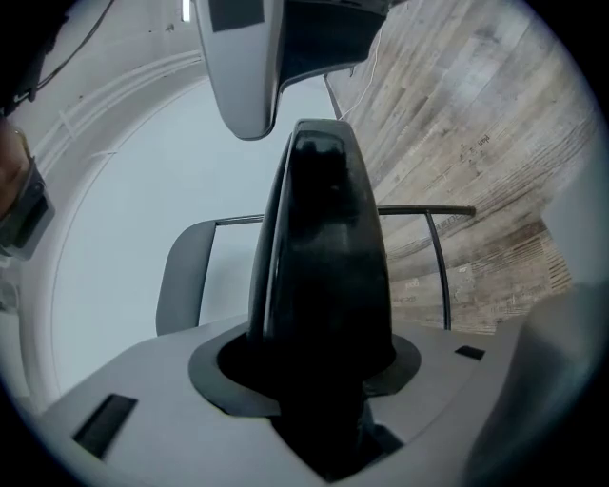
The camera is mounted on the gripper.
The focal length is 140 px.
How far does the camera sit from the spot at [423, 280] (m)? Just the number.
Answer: 0.343
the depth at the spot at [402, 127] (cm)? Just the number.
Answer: 41.7
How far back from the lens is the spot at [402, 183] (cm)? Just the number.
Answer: 45.7
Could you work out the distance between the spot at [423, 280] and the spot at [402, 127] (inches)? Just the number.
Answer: 22.8
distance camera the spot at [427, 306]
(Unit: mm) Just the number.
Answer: 315
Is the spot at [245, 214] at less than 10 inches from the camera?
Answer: no
